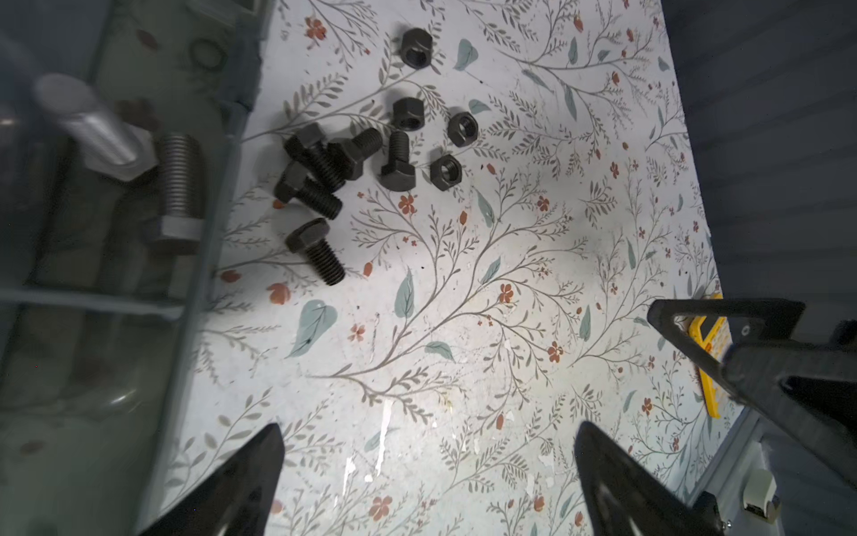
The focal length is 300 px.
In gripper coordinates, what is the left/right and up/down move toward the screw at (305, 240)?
left: 6.2 centimetres, up: 2.9 centimetres

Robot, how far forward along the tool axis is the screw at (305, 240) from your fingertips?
8.5 centimetres

